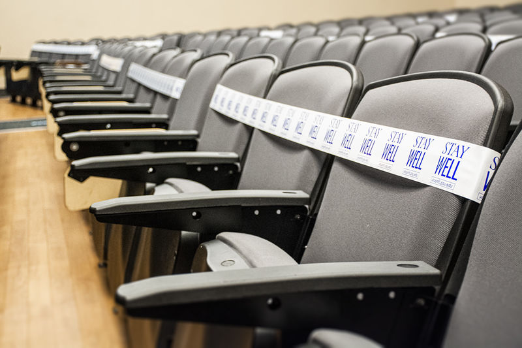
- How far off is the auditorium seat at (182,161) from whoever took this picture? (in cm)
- 187 centimetres
